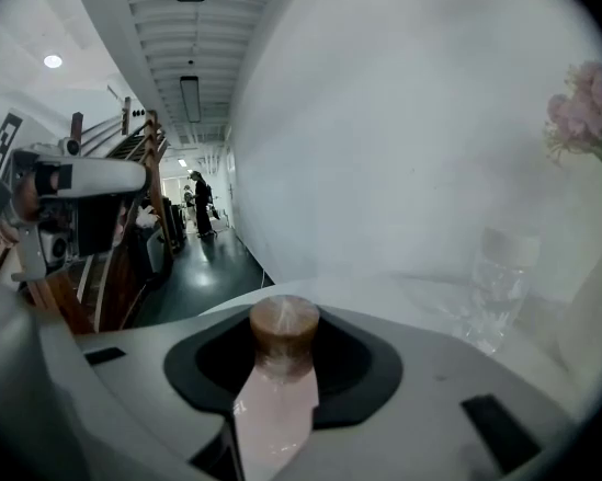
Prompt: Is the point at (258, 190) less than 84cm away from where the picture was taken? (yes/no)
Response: No.

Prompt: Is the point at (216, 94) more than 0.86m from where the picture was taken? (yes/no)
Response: Yes.

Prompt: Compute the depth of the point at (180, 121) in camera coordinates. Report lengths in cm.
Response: 236.7cm.

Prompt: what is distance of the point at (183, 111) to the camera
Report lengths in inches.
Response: 81.4in.

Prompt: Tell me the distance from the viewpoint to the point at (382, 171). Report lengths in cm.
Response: 42.1cm.

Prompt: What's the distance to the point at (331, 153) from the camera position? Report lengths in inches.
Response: 22.6in.

